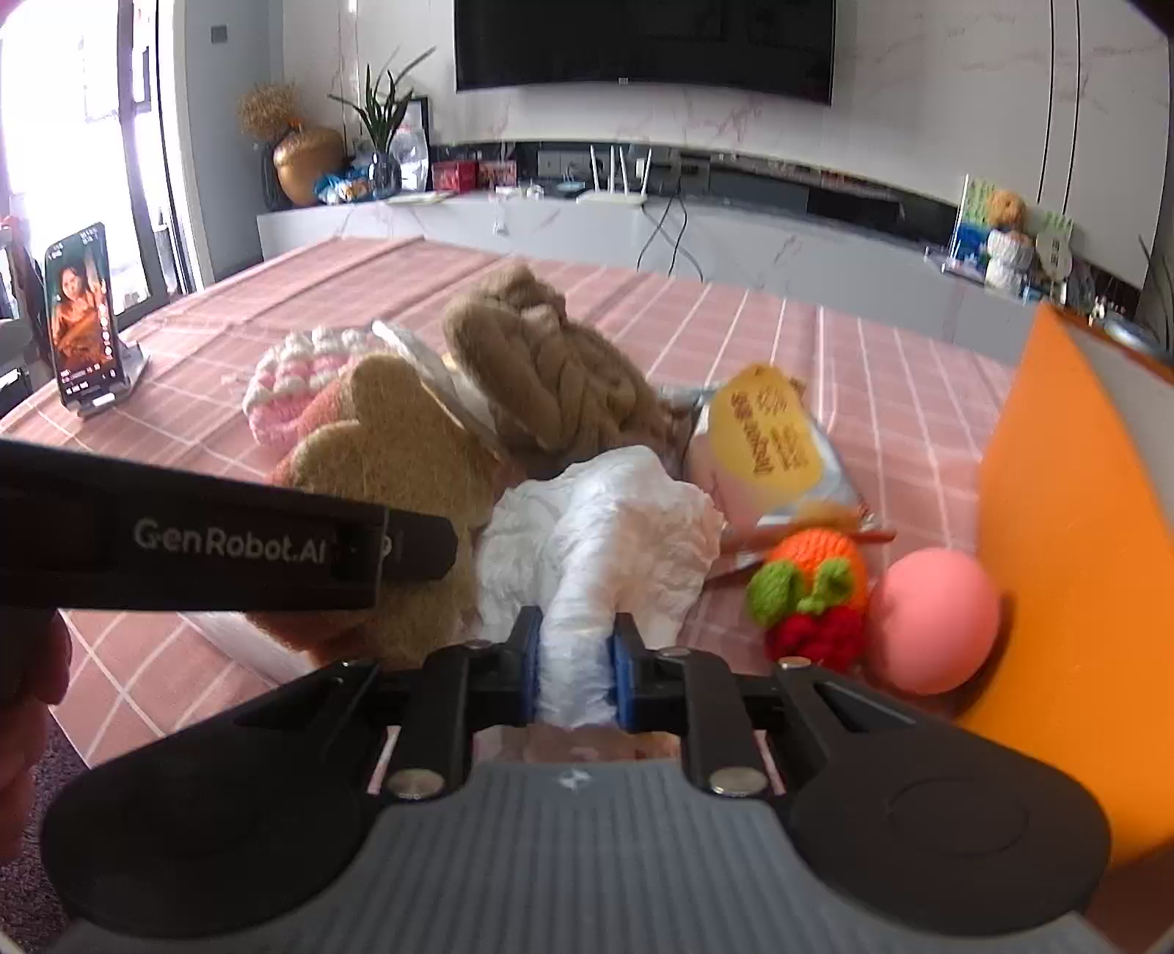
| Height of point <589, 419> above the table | 5.3 cm. |
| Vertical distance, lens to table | 16.4 cm. |
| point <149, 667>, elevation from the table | 0.0 cm. |
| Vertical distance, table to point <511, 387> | 7.0 cm. |
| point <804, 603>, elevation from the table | 3.6 cm. |
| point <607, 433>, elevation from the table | 4.7 cm. |
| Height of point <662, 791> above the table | 9.9 cm. |
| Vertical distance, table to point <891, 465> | 0.0 cm. |
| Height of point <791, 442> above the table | 3.4 cm. |
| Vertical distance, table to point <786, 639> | 2.5 cm. |
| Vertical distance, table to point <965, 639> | 3.9 cm. |
